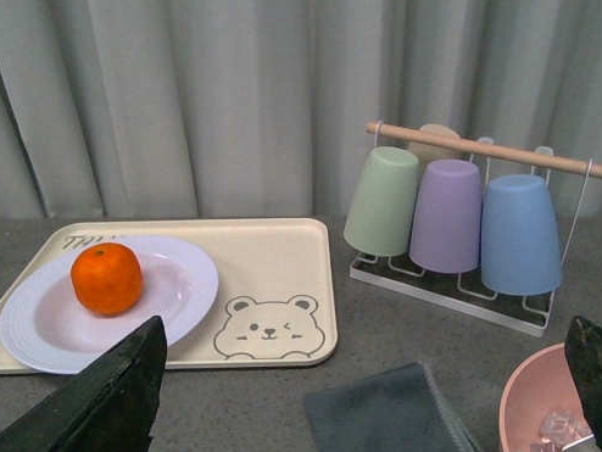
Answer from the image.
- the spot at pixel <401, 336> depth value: 52 centimetres
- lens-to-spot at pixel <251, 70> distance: 62 centimetres
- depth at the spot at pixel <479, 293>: 56 centimetres
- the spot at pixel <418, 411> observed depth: 42 centimetres
